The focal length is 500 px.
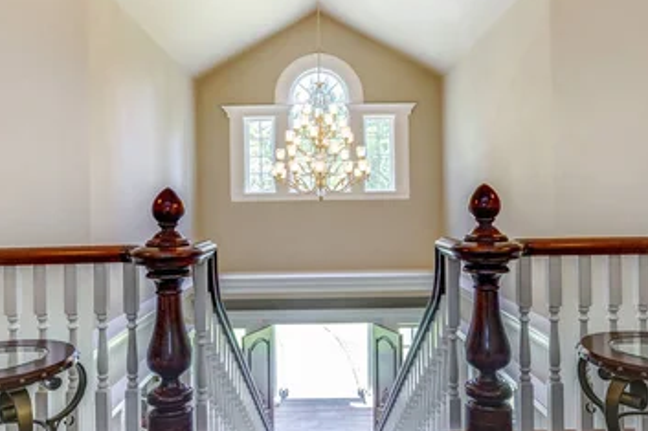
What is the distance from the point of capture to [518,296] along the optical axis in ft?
7.17

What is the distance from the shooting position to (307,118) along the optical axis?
483cm

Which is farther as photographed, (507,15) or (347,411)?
(347,411)

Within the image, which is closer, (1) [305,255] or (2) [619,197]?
(2) [619,197]

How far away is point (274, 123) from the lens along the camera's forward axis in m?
6.83

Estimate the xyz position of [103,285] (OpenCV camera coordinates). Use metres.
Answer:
(-0.94, 0.30, 2.13)

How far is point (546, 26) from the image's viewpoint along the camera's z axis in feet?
11.7

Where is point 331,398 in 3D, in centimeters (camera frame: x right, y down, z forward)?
(13, 316, 868)

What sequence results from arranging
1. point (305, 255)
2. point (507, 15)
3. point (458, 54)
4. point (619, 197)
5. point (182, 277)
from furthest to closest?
point (305, 255)
point (458, 54)
point (507, 15)
point (619, 197)
point (182, 277)

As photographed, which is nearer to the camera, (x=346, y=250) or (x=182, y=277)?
(x=182, y=277)

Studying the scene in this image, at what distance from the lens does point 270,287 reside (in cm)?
653

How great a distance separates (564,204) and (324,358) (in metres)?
6.56

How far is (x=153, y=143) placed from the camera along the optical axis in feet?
16.5

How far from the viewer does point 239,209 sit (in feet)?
22.6

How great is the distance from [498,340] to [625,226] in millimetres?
1155

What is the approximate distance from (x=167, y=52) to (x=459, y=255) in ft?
14.9

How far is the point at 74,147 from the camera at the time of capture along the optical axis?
313cm

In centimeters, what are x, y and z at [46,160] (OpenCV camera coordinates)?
(-158, -32, 282)

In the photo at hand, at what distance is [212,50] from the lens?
20.1 feet

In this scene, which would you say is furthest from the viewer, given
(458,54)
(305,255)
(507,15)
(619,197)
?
(305,255)

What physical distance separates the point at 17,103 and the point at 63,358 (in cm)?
154

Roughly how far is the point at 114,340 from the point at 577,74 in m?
3.68

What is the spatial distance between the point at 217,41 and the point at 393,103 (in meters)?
2.49
